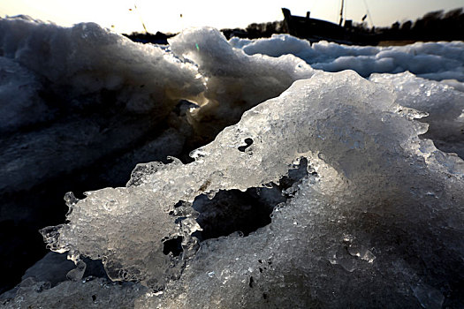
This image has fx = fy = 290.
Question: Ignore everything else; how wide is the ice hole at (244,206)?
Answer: About 13.0cm, judging by the image.

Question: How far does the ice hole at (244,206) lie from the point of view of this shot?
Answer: It's about 30.7cm away.

